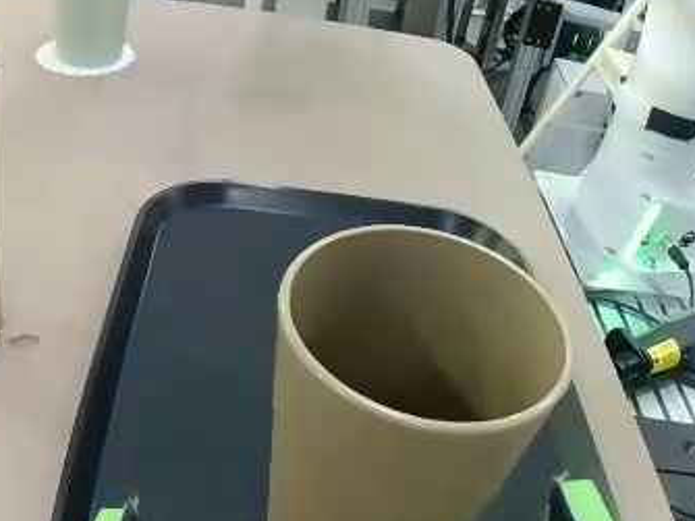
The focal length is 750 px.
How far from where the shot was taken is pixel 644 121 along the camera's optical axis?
71.5 cm

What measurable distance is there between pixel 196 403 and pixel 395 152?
1.085 feet

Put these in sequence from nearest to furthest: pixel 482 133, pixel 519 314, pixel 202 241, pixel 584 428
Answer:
pixel 519 314, pixel 584 428, pixel 202 241, pixel 482 133

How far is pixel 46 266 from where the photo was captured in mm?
437

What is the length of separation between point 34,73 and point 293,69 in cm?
25.5

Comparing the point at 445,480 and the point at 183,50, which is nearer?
the point at 445,480

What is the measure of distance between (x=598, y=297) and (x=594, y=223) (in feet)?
0.32

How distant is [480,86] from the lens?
0.80 metres

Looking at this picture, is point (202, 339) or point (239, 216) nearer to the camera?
point (202, 339)

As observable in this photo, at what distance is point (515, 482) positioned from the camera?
366 millimetres

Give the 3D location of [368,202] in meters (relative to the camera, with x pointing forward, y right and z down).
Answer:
(0.534, 0.015, -0.041)

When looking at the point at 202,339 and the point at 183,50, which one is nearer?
the point at 202,339

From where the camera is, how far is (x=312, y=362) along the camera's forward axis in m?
0.19

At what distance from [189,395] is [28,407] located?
3.30 inches

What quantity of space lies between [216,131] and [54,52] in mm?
217

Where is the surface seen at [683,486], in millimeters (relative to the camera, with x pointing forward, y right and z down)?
(549, 271, 183)

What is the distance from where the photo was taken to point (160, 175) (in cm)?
54.2

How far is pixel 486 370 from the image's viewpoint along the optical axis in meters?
0.25

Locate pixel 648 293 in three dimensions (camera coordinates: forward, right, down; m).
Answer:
(0.723, 0.305, 0.034)

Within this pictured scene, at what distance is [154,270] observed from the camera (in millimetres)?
448

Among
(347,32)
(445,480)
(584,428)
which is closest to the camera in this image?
(445,480)

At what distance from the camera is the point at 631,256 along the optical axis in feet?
2.48

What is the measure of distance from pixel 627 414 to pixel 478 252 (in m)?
0.24
